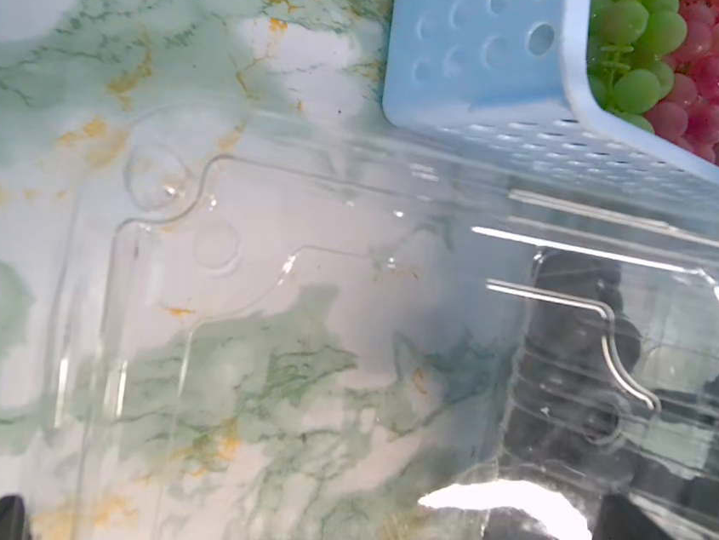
Input: depth from camera for the spot at pixel x=465, y=82
(Unit: centimeters)
Output: 17.4
Input: Is the spot at pixel x=659, y=153 or is the spot at pixel x=313, y=482 the farther one from the camera?
Output: spot at pixel x=313, y=482
Input: Please tell me whether the spot at pixel x=381, y=469 or the spot at pixel x=288, y=352 is farther from the camera.
Output: spot at pixel x=381, y=469
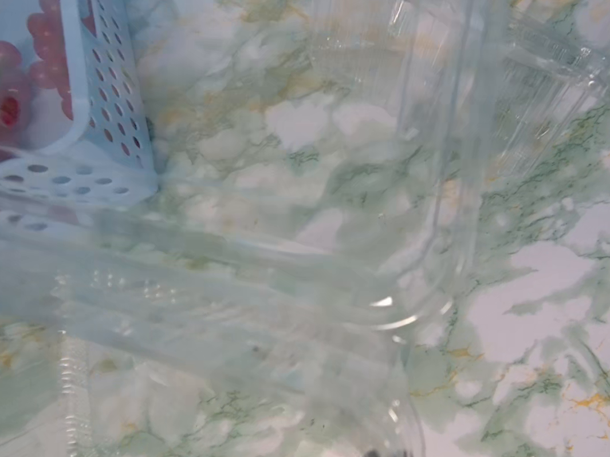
Input: depth from camera for the spot at pixel x=118, y=437
(Unit: centimeters)
Output: 26.0
Input: Is the spot at pixel x=219, y=128 or is the spot at pixel x=502, y=295 the farther one from the camera?
Output: spot at pixel x=219, y=128
Input: Please tell me whether the spot at pixel x=490, y=253 or the spot at pixel x=134, y=342 is farther from the camera.
Output: spot at pixel x=134, y=342
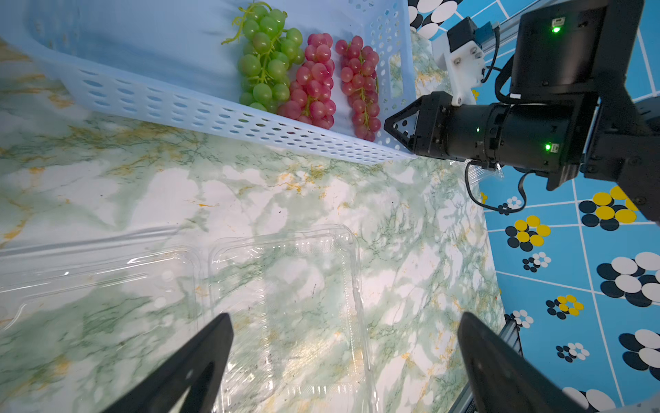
Input: depth from camera for the spot at pixel x=111, y=226
(Unit: centimeters)
Output: 17.7
Input: Is the spot at pixel x=502, y=346 or is the spot at pixel x=518, y=143 the farther one from the camera?
Output: spot at pixel x=518, y=143
Input: Please tell me whether the spot at pixel x=220, y=234 or the spot at pixel x=483, y=374 is farther from the camera.
Output: spot at pixel x=220, y=234
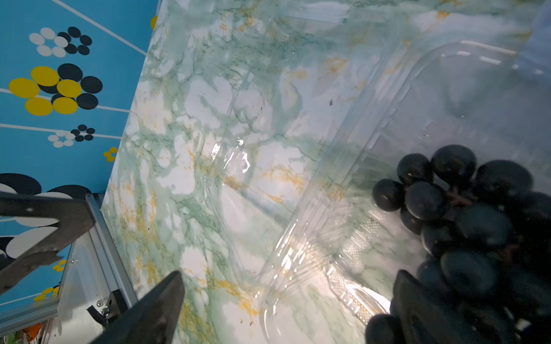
Input: depth from camera for the spot at pixel x=186, y=194
(Unit: centimeters)
Output: 26.4
Input: Is the spot at pixel x=460, y=223 or is the spot at pixel x=211, y=166 the farther one from the camera?
Output: spot at pixel x=211, y=166
Input: Please tell me whether the spot at pixel x=108, y=284 or the spot at pixel x=315, y=307 is farther from the camera.
Output: spot at pixel x=108, y=284
